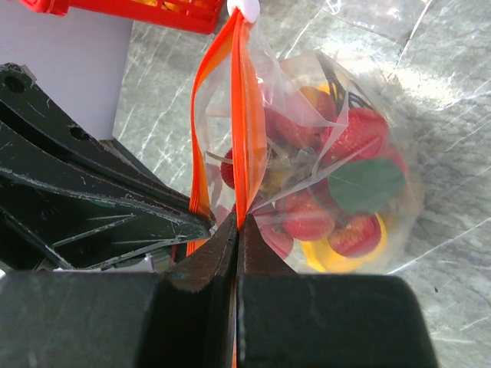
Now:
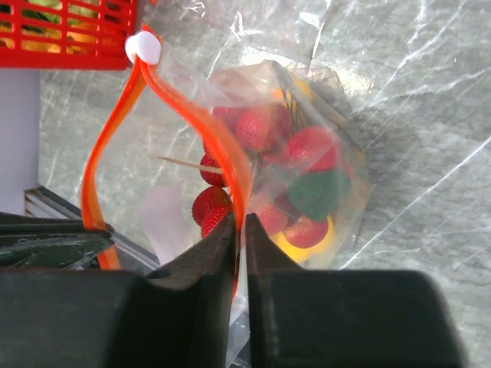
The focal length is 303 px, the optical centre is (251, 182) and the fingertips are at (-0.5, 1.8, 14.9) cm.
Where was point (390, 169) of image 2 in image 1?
[477, 173]
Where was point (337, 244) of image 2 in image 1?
[392, 249]
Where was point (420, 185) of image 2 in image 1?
out of view
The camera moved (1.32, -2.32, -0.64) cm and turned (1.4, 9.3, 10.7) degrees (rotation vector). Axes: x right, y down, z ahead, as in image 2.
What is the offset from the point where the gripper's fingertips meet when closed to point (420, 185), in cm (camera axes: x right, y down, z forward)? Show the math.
Same point in image 1: out of view, so can't triangulate
Depth by eye: about 30.9 cm
Right of the camera: about 17.4 cm
Down from the camera: about 0.3 cm
From the fingertips = (right, down, depth) - fingertips = (17.4, 0.3, 30.9) - (-0.5, 1.8, 14.9) = (17.9, -1.5, 16.0) cm
If I closed now, would that point be between the fingertips? no
